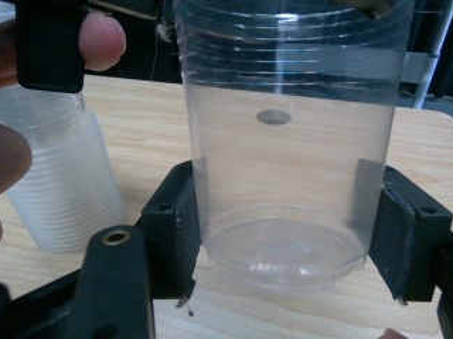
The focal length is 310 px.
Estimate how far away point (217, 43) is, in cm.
6.3
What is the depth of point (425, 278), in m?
0.076
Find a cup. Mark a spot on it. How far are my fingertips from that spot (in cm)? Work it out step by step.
Where the fingertips would meet: pixel (274, 192), depth ~ 11.2 cm
Cup: pixel (293, 62), depth ~ 6.1 cm
Ahead = object depth - fingertip depth = 6.1 - 11.2 = -5.1 cm
Right of the fingertips ~ 0.0 cm
Down from the fingertips ~ -3.0 cm
Straight-line distance = sqrt(ahead**2 + right**2 + down**2) = sqrt((-5.1)**2 + 0.0**2 + (-3.0)**2) = 5.9 cm
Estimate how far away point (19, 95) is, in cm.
17.2
